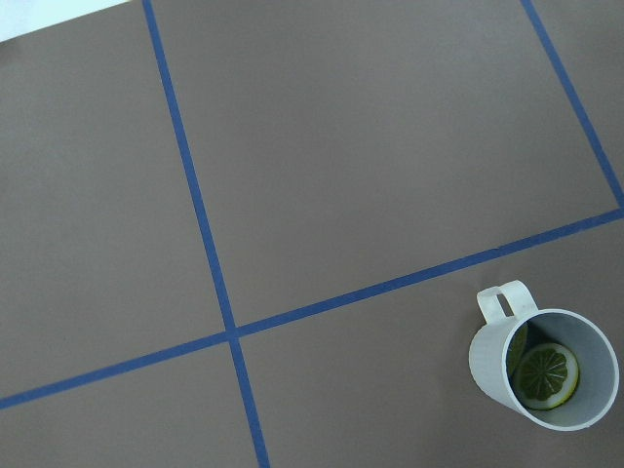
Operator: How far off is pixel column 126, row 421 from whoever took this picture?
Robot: 42.4 cm
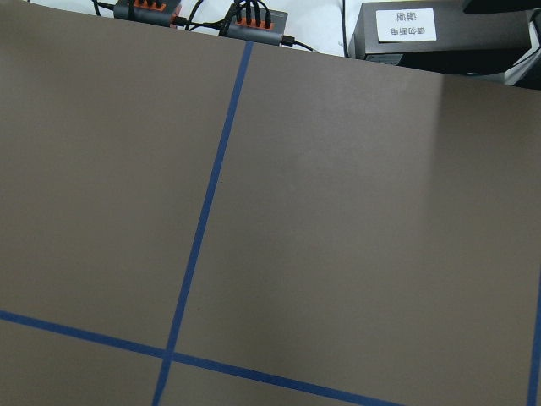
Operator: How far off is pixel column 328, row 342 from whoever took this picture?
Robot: 44.0 cm
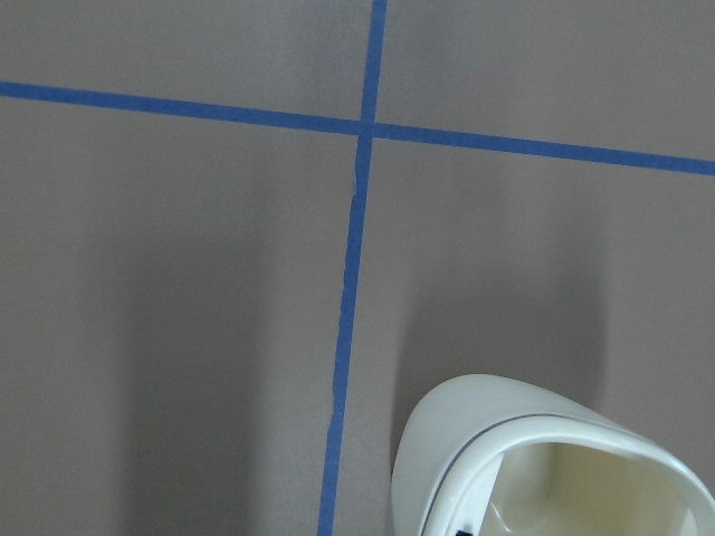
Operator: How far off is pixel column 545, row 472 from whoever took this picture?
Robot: 34.7 cm
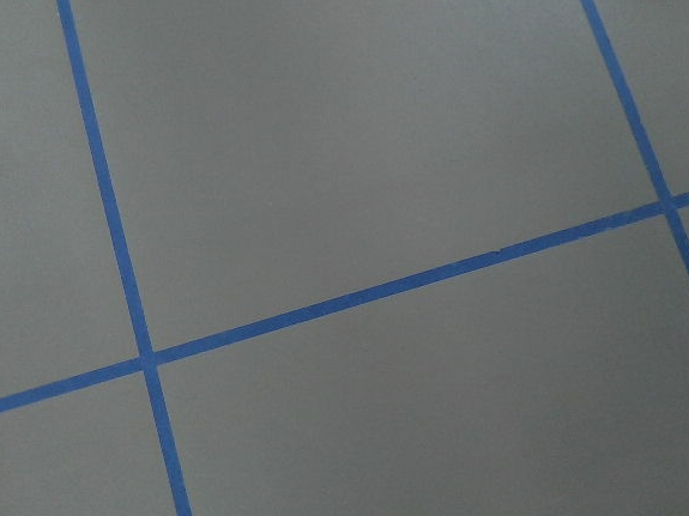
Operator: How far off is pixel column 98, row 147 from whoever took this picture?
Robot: 42.6 cm
